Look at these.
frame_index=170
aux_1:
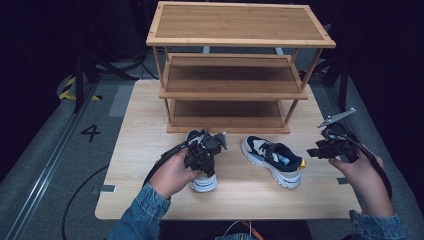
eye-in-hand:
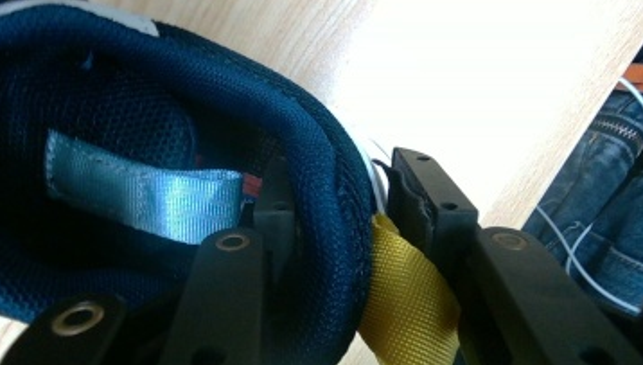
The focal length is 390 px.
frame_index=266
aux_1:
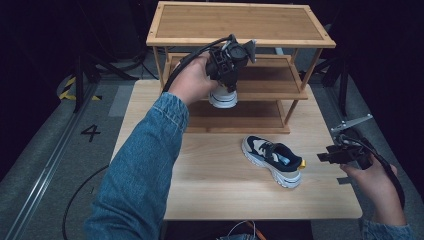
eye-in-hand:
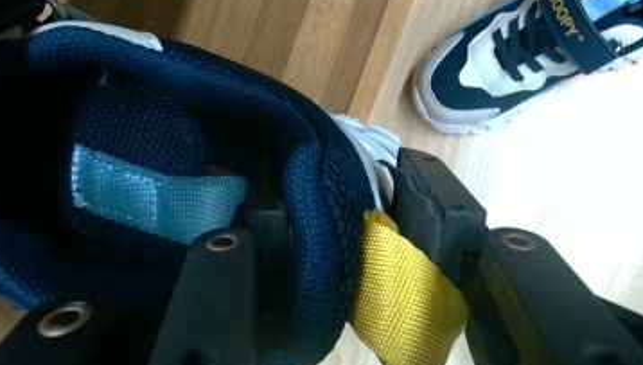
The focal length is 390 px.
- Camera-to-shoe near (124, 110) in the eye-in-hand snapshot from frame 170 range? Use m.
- approx. 0.098 m
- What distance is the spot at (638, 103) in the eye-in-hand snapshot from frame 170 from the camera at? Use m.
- approx. 0.223 m
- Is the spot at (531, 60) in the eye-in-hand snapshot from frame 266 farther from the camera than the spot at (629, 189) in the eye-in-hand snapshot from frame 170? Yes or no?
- yes
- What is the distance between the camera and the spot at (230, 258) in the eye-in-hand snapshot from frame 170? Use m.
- approx. 0.072 m
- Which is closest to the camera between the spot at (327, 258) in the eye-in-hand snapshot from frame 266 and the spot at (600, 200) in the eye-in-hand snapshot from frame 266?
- the spot at (327, 258) in the eye-in-hand snapshot from frame 266
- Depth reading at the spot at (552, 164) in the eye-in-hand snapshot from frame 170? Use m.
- approx. 0.199 m
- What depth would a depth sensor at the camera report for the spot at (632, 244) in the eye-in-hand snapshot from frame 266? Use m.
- approx. 0.329 m
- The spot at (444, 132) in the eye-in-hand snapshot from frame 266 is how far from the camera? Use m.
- approx. 0.344 m
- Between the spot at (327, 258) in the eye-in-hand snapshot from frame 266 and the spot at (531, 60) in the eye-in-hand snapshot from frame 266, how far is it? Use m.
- approx. 0.274 m
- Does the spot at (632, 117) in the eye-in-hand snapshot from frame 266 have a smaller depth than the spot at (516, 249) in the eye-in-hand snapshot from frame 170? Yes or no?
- no
